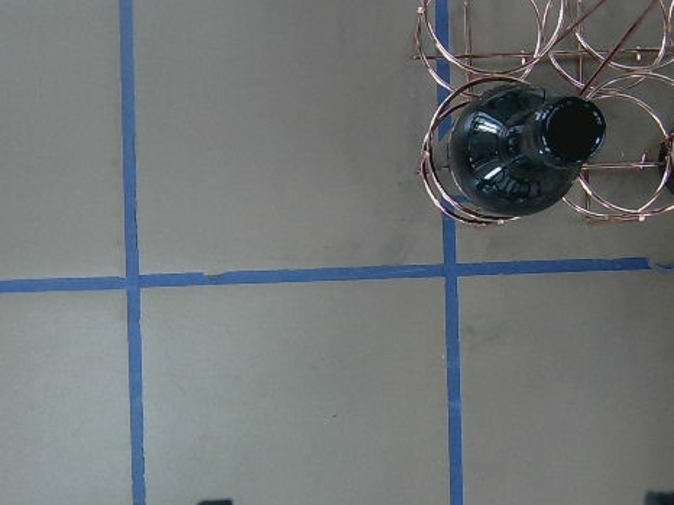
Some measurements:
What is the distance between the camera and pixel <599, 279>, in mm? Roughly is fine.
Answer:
509
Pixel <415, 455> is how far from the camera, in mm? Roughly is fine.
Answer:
516
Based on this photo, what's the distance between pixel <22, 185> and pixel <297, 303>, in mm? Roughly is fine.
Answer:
231
